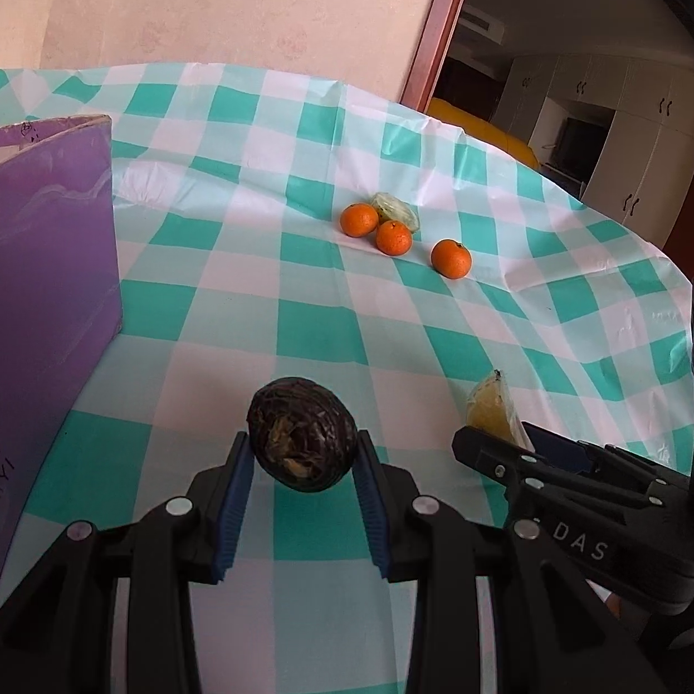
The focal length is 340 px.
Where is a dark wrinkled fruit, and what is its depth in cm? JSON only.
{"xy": [301, 427], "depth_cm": 10.5}
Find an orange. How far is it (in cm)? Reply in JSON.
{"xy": [452, 258], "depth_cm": 32.7}
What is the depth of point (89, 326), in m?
0.142
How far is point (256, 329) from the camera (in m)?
0.211
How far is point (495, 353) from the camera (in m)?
0.260
